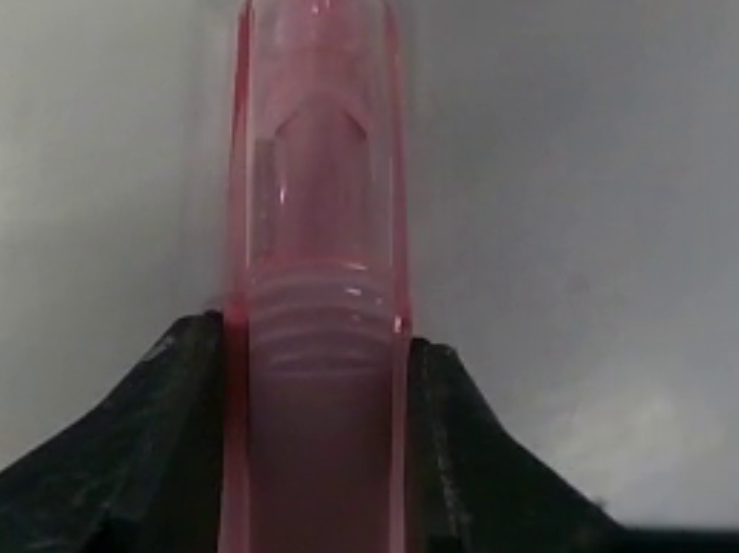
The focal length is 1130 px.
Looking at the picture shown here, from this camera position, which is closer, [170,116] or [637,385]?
[170,116]

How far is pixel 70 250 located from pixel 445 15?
0.058 meters

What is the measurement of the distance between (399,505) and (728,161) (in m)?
0.069

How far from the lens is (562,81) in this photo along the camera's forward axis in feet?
0.512

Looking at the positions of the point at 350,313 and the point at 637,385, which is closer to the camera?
the point at 350,313

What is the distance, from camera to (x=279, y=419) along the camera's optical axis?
0.139 meters

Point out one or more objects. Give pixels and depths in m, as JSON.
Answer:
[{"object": "short pink stick", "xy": [316, 144], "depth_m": 0.137}]

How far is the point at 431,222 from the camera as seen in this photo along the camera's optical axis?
154 mm

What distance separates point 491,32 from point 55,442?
83 mm

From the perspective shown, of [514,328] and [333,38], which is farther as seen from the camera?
[514,328]

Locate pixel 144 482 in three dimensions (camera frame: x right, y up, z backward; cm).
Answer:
(-1.9, -1.7, -9.3)

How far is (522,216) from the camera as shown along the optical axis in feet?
0.515

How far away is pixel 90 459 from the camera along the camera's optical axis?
9.8 cm

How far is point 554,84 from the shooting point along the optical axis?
0.512ft

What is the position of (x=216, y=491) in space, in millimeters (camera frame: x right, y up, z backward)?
(-18, -25, -131)

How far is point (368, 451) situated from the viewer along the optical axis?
14.2 cm

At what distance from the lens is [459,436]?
0.344ft

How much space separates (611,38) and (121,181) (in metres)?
0.070
